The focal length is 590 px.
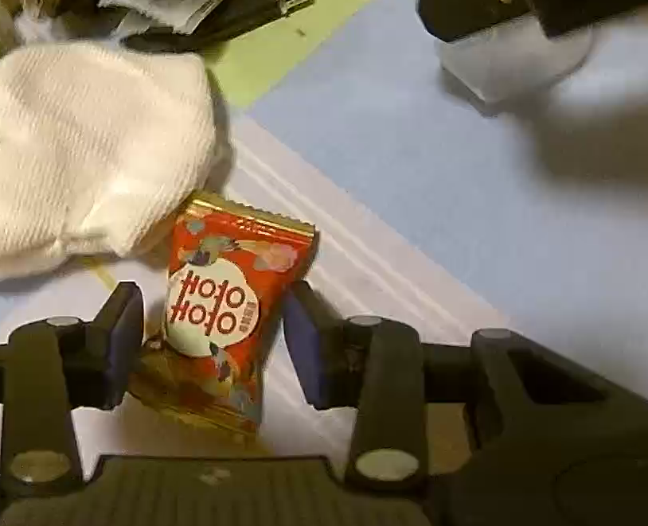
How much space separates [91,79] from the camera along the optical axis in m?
0.179

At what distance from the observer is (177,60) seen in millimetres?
200

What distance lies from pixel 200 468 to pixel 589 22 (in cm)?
9.8

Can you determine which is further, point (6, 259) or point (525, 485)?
point (6, 259)

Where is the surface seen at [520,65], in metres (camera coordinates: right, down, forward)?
(0.068, -0.062, 0.183)

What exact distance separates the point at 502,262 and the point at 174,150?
0.108 m

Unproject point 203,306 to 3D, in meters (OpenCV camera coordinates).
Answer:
(-0.031, 0.012, 0.151)

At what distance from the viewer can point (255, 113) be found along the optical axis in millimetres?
210

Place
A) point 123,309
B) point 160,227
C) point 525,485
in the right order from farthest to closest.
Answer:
point 160,227 > point 123,309 > point 525,485

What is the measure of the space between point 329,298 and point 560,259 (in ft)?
0.242

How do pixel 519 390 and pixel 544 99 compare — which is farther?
pixel 544 99

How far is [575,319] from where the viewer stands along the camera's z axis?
170 mm

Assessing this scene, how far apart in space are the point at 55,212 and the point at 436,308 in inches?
4.58

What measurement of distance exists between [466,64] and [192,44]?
10.7cm

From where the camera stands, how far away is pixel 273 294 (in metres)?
0.154

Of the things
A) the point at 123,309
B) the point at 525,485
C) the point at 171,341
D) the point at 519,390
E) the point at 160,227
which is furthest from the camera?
the point at 160,227

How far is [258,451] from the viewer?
0.157 meters

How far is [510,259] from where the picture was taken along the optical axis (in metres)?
0.180

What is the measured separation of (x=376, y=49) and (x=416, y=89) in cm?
2.5

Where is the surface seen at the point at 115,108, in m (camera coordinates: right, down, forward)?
(-0.067, -0.049, 0.179)

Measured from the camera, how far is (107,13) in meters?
0.239

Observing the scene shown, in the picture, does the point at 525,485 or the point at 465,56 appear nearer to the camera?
the point at 525,485

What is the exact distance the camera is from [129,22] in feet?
0.663
